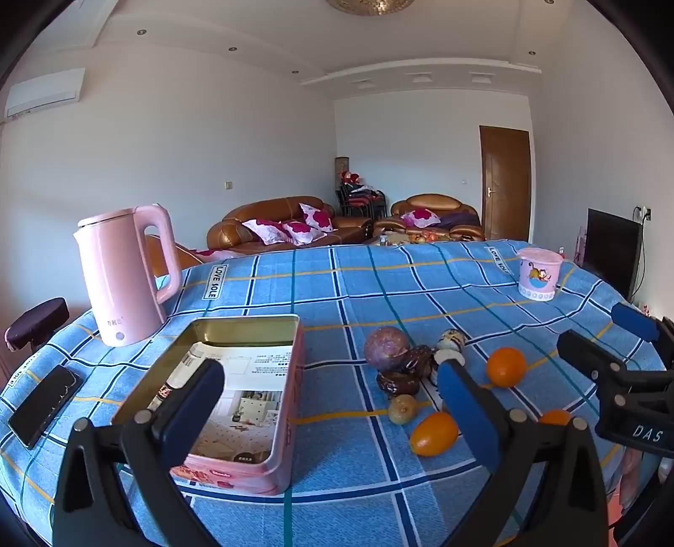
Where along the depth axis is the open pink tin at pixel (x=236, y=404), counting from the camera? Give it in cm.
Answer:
22.5 cm
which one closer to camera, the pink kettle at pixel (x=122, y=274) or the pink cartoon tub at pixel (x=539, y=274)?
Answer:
the pink kettle
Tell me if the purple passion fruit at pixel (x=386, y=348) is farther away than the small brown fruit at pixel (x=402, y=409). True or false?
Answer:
true
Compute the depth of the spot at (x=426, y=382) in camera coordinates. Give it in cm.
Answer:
24.1 cm
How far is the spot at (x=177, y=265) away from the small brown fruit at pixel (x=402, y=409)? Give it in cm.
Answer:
39.3 cm
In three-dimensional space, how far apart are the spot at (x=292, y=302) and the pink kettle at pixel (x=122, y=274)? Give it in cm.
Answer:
28.9 cm
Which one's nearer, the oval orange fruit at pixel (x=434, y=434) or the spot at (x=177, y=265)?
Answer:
the oval orange fruit at pixel (x=434, y=434)
